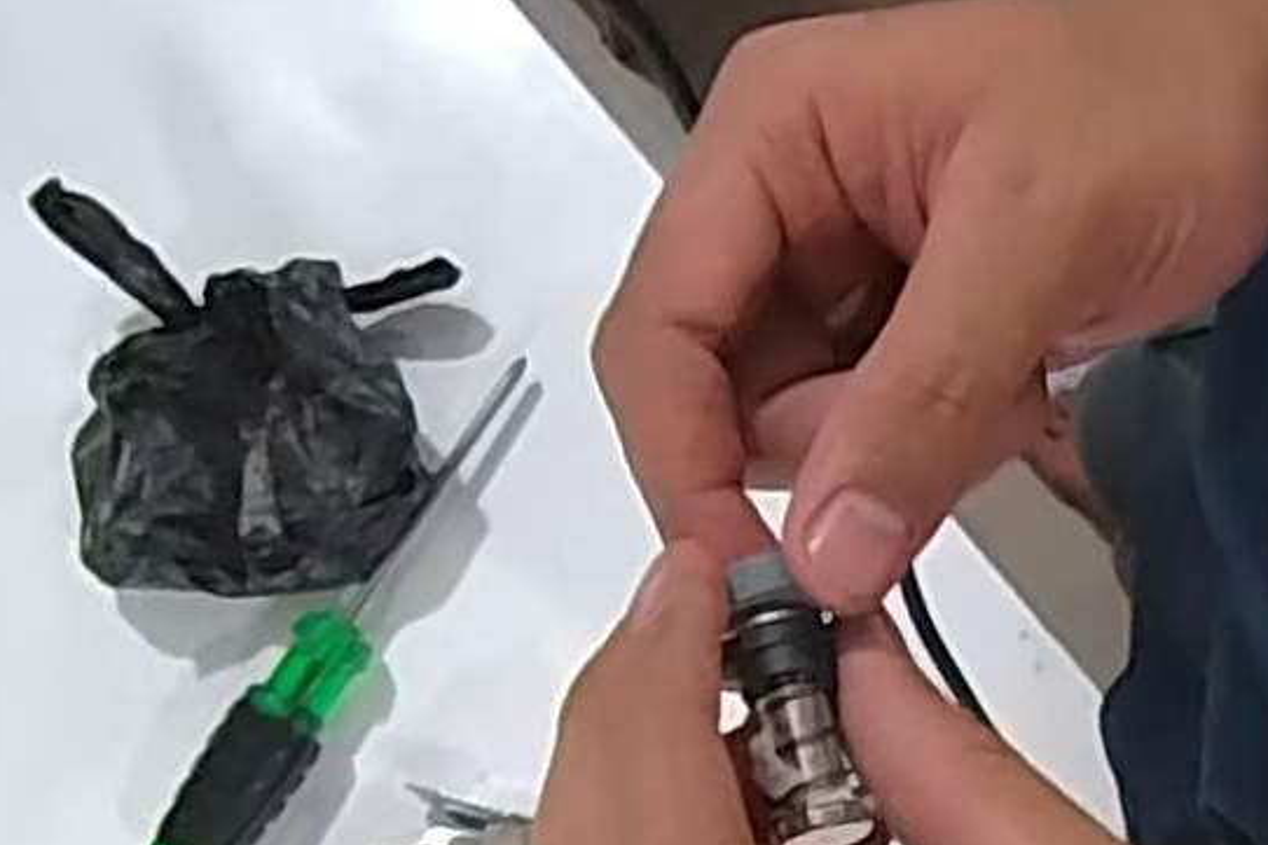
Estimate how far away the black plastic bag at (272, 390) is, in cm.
62.2
